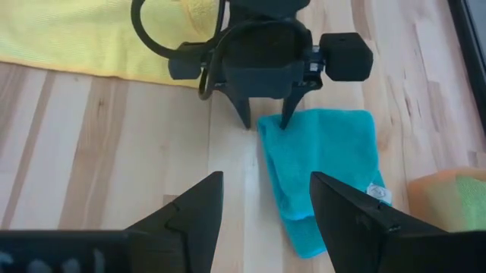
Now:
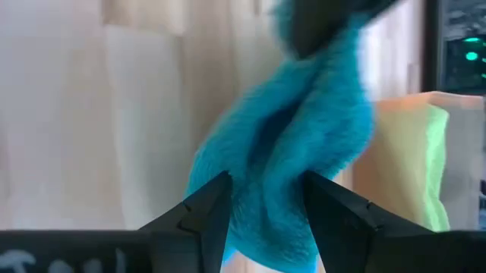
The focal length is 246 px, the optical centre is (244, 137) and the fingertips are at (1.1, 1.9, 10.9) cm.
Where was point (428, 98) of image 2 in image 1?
[472, 173]
